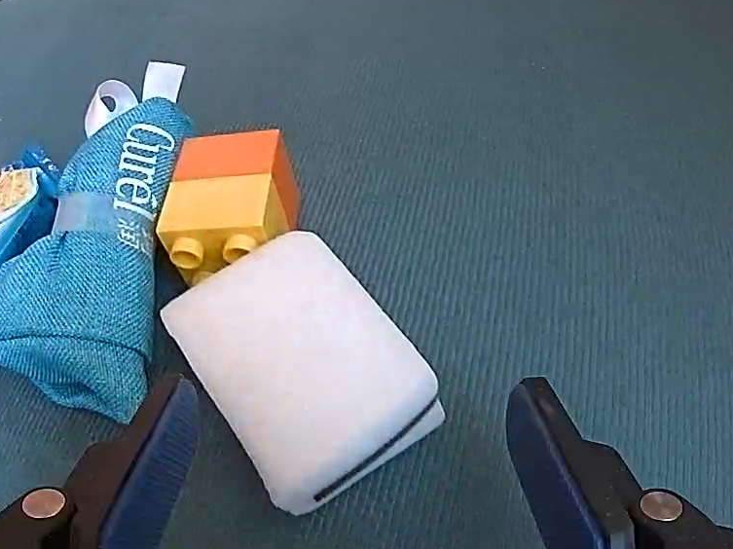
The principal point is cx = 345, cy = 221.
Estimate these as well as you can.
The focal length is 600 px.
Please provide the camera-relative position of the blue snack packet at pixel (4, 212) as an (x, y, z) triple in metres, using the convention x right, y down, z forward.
-0.126, -0.006, 0.193
